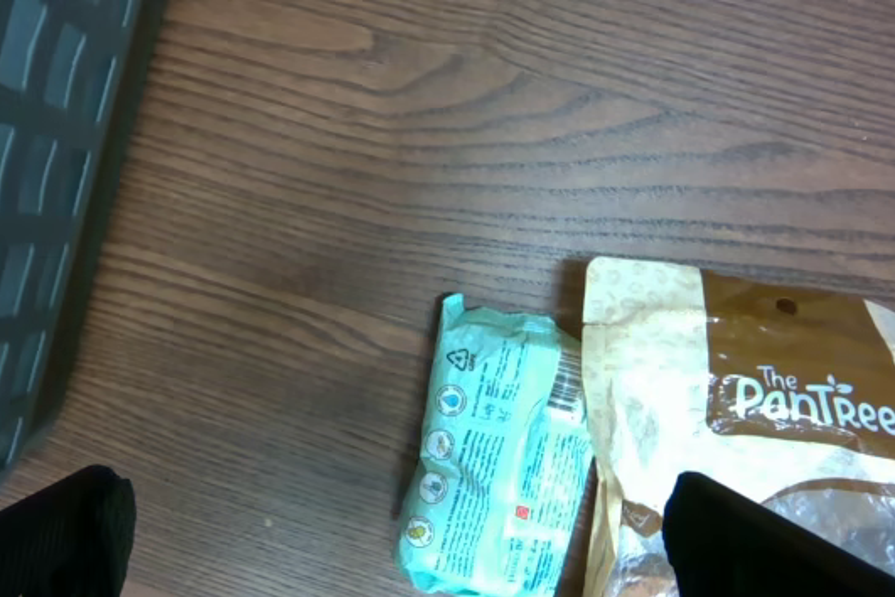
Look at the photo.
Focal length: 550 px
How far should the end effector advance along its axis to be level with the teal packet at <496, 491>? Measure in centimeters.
approximately 9.9 cm

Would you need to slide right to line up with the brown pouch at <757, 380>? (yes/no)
yes

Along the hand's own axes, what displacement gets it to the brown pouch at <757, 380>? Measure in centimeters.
right 13.4 cm, down 3.9 cm, forward 9.5 cm

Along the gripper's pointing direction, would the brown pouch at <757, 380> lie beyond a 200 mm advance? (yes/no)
no

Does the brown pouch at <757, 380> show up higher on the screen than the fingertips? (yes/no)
yes

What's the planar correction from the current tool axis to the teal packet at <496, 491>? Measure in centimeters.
right 4.4 cm, down 9.7 cm

